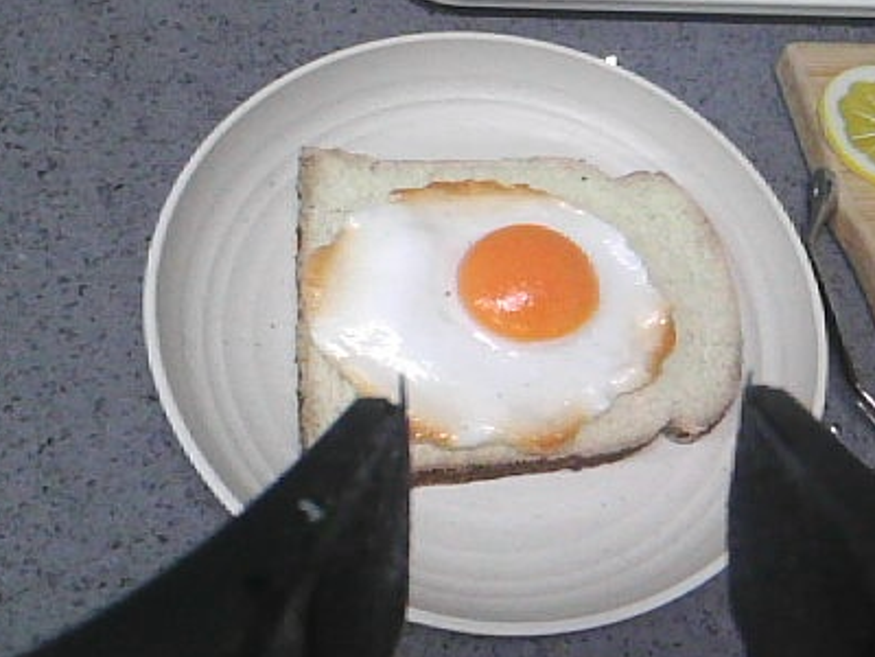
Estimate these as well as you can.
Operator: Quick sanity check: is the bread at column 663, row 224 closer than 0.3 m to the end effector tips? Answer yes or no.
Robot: Yes.
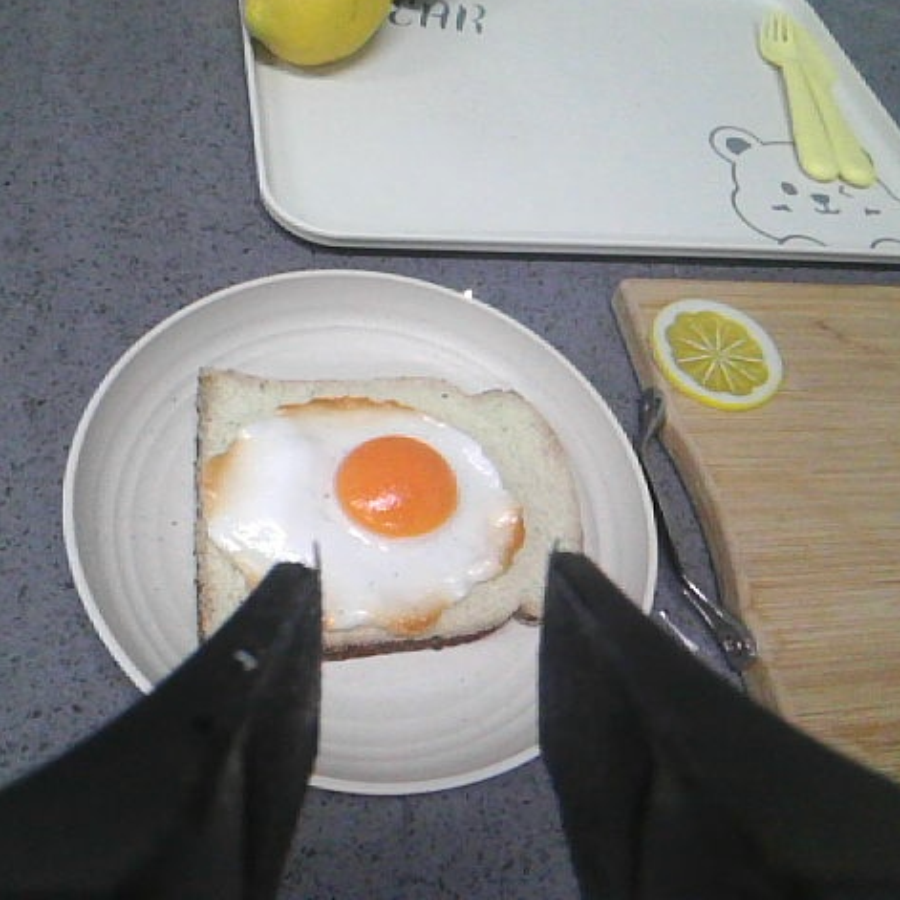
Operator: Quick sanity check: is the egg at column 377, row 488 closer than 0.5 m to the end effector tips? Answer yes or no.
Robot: Yes.
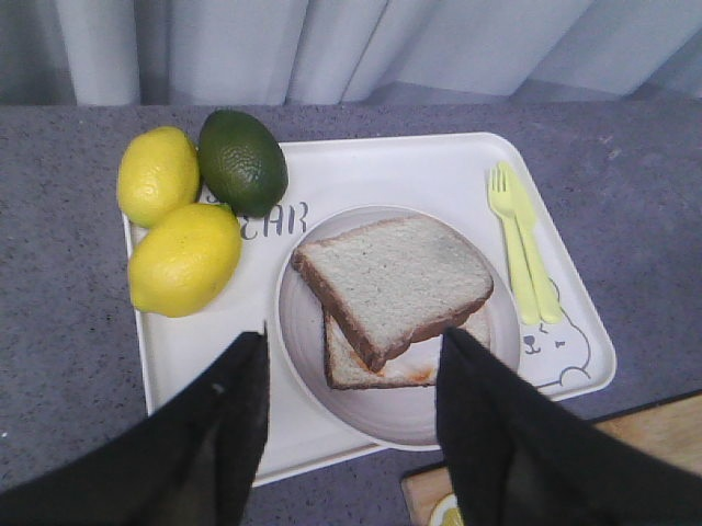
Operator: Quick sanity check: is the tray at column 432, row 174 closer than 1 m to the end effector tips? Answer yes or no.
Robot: Yes.
